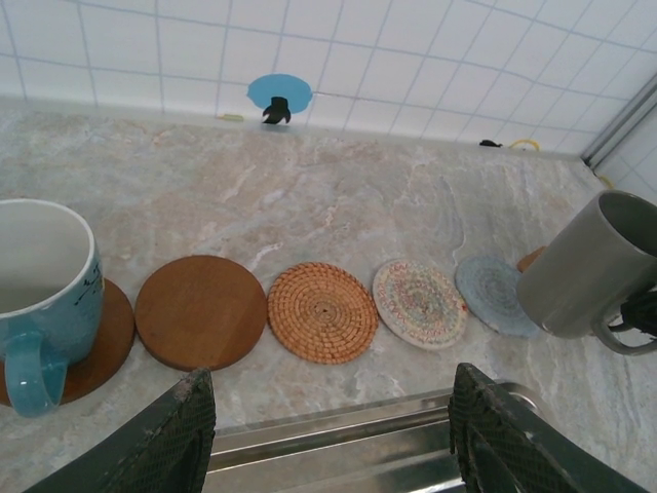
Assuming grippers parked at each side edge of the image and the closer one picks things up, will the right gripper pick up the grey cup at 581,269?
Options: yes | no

yes

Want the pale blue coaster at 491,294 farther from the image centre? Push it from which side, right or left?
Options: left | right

left

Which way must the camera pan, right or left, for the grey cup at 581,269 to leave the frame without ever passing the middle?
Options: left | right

left

